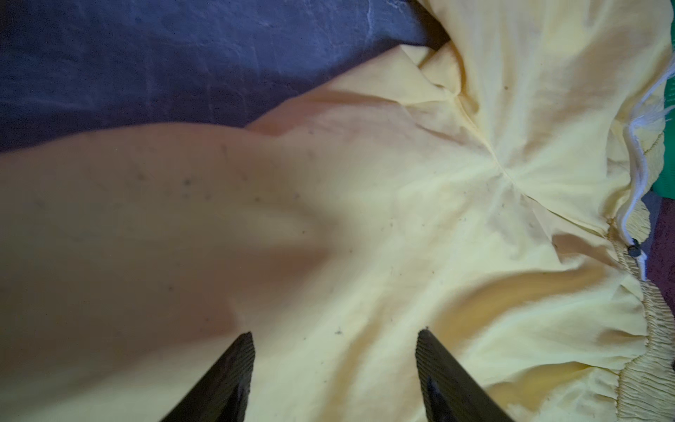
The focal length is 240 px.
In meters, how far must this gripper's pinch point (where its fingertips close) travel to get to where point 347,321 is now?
0.05

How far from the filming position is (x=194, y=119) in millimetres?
101

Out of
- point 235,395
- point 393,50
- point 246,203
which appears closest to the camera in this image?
point 235,395

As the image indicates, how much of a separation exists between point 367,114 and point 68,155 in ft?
0.40

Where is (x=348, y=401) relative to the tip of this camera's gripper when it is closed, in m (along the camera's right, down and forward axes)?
(0.009, 0.058, 0.051)

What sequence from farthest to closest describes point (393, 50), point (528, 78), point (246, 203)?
1. point (528, 78)
2. point (393, 50)
3. point (246, 203)

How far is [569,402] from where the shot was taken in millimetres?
231

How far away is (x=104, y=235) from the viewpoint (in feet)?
0.30

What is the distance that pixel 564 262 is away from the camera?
214 millimetres

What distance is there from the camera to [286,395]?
132 mm

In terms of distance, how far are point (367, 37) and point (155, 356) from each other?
0.584 ft

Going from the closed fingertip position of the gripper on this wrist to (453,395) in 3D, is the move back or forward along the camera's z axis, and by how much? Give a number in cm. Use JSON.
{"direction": "back", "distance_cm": 2.7}

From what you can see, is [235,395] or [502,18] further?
[502,18]

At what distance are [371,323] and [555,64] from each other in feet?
0.74

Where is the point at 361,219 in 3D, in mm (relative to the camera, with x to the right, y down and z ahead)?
(15, 5, 131)

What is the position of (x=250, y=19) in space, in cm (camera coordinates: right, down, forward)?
(-3.8, -8.0, 10.7)

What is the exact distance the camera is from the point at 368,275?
0.452ft

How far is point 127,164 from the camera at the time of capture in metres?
0.09

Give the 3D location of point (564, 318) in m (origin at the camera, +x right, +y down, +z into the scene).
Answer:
(0.208, 0.092, 0.215)

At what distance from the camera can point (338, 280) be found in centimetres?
13.0

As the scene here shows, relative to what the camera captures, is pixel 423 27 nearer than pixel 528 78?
Yes

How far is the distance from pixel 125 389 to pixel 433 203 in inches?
6.83

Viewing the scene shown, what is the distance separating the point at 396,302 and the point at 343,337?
3.8 cm

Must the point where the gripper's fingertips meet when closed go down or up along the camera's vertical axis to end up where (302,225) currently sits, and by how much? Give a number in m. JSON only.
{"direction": "up", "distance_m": 0.043}

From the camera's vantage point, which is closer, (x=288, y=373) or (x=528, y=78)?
(x=288, y=373)

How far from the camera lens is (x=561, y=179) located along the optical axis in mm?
201
